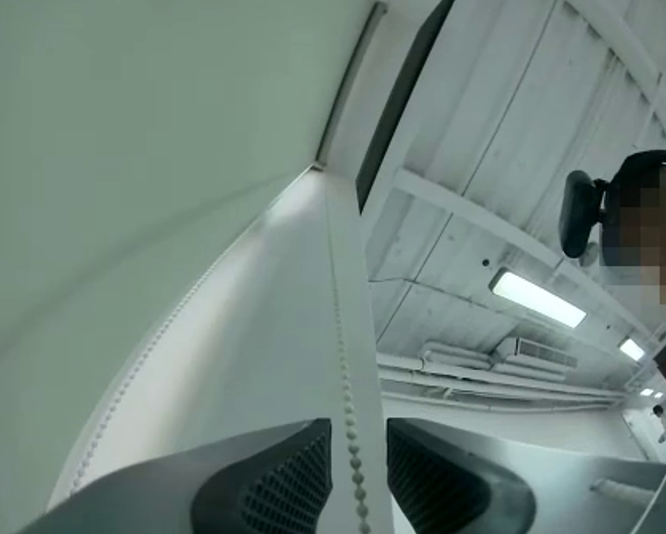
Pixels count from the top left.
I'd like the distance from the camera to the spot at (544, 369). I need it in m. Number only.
1.77
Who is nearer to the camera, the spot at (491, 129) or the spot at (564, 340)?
spot at (491, 129)
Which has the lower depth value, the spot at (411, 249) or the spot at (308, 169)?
spot at (308, 169)
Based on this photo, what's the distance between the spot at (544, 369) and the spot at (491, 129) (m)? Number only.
2.26
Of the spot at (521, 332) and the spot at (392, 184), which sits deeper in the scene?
spot at (521, 332)
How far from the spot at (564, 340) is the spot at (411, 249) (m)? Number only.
2.12
